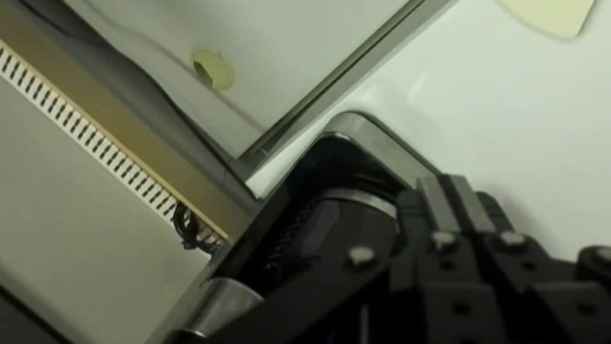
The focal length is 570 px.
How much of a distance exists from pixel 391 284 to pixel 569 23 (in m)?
0.373

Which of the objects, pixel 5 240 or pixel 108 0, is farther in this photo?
pixel 108 0

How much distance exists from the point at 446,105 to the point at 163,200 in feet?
1.501

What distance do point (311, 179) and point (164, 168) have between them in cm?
31.7

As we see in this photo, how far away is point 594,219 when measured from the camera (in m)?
0.506

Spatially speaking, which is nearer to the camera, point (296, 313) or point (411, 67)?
point (296, 313)

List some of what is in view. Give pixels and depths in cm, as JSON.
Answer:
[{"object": "machine", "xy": [378, 141], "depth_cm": 53.4}]

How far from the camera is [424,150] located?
0.544 m

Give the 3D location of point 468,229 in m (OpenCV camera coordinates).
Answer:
(0.039, 0.014, 0.137)

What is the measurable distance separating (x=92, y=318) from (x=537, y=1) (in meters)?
0.603

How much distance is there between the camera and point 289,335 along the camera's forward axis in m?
0.097

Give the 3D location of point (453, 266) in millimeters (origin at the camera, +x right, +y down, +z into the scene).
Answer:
(31, 20, 119)

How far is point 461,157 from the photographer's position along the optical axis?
531 mm

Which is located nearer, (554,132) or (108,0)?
(554,132)

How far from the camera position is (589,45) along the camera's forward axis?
425 millimetres

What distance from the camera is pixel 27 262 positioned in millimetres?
697

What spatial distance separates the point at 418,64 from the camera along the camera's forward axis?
0.498 meters

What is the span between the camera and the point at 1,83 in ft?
2.526
